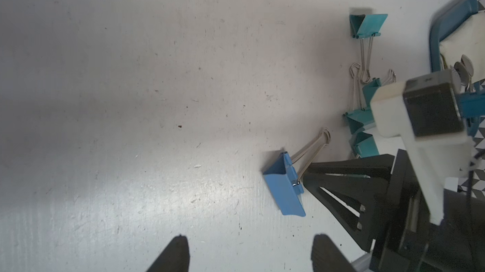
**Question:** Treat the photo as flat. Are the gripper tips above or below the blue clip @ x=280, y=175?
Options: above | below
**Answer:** below

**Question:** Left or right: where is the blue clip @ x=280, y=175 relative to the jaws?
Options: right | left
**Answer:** right

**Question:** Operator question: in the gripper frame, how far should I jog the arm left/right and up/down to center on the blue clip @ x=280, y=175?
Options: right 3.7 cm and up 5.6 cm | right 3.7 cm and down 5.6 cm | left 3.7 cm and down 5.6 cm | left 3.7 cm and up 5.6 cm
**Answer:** right 3.7 cm and down 5.6 cm

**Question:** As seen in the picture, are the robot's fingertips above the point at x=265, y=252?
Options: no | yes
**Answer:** yes

